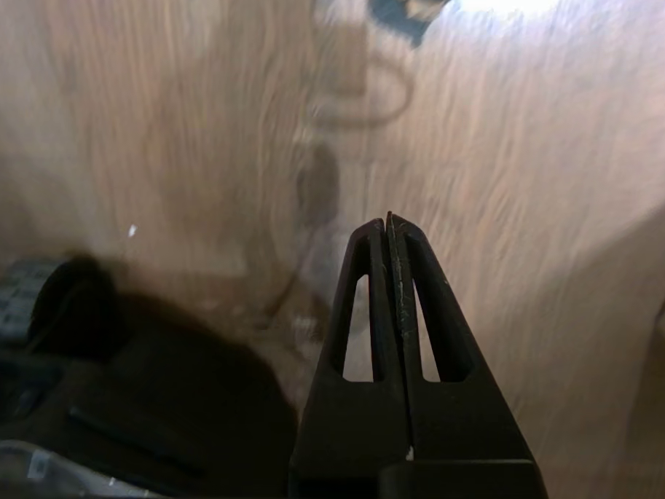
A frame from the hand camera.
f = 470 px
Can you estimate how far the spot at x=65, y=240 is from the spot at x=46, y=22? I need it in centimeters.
22.1 centimeters
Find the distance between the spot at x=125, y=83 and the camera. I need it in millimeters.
417 millimeters
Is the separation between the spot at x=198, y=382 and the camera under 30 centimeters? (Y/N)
N
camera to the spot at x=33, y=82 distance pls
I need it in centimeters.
42.3 centimeters
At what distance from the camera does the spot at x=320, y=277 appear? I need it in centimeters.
51.3 centimeters
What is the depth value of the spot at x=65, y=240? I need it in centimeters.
51.2 centimeters
